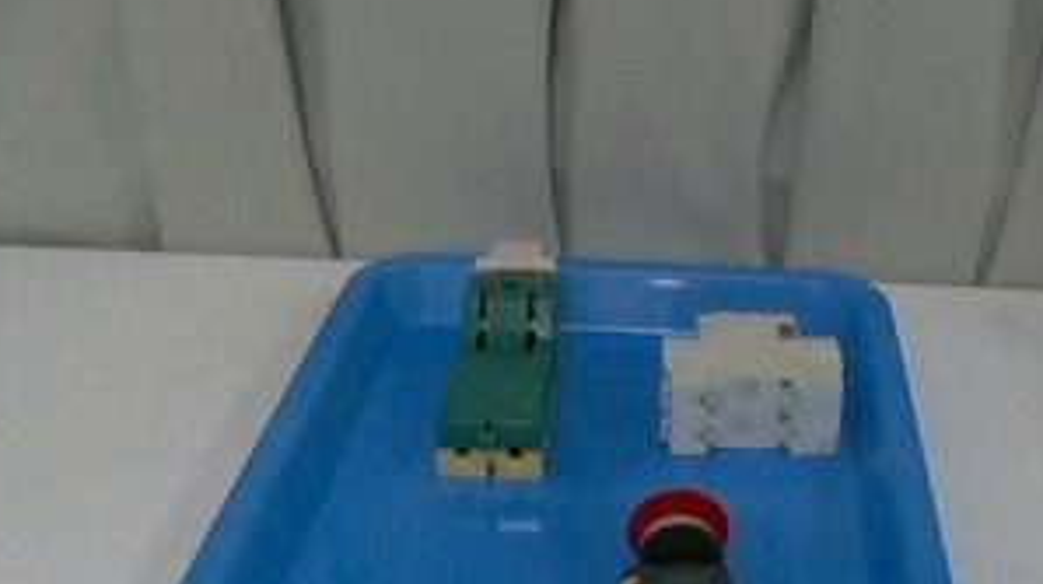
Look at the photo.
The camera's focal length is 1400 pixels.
If the image is cropped to the columns between its right edge and the green terminal block at pixel <498, 400>'s center, is the white blocky component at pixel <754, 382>'s center inside the crop? yes
Which direction, left or right, is a sideways-moving arm going if it passes over the green terminal block at pixel <498, 400> before the white blocky component? right
